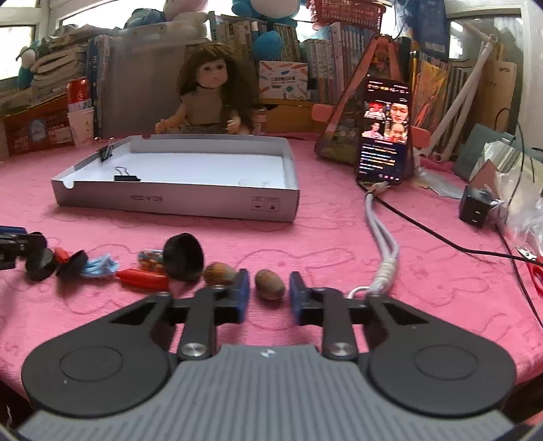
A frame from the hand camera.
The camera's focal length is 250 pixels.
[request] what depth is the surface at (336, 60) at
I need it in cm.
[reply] Around 53.3cm
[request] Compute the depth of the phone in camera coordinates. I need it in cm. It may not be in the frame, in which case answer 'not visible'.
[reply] Around 34.3cm
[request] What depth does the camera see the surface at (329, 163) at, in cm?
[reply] Around 43.2cm
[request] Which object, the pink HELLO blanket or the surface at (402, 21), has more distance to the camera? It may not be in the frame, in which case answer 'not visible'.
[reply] not visible
